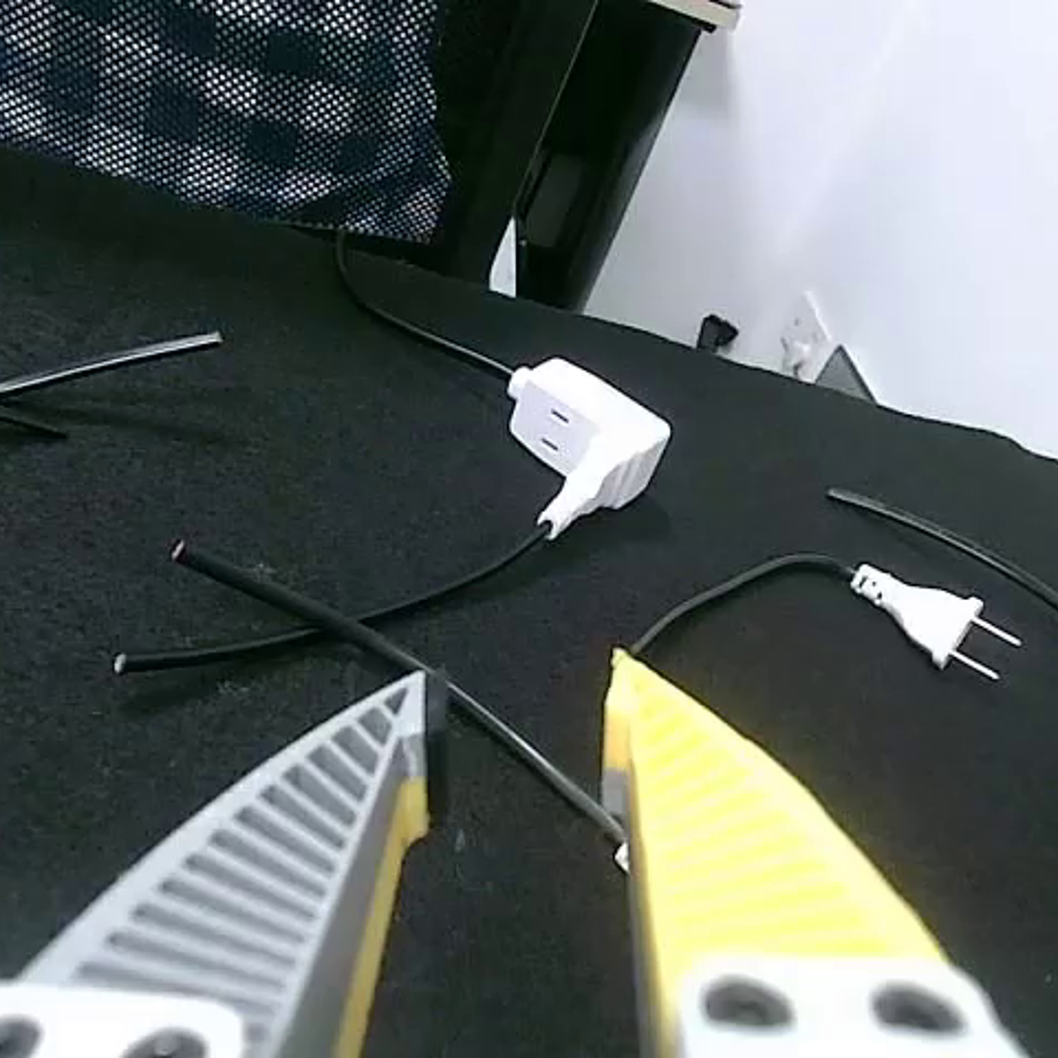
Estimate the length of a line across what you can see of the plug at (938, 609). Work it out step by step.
Physical size ≈ 2.0 cm
Edge pixels: (913, 638), (953, 594)
Apparent size = √((953 - 913)² + (638 - 594)²) = 59 px
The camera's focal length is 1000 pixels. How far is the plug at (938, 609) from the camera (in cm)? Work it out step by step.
Distance = focal length · physical size / apparent size = 1000 · 2.0 / 59 = 33.9 cm
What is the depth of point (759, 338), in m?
1.671
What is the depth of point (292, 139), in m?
0.450
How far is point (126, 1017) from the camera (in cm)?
7.1
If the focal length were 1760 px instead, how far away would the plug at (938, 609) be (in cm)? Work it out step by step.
Distance = focal length · physical size / apparent size = 1760 · 2.0 / 59 = 59.7 cm
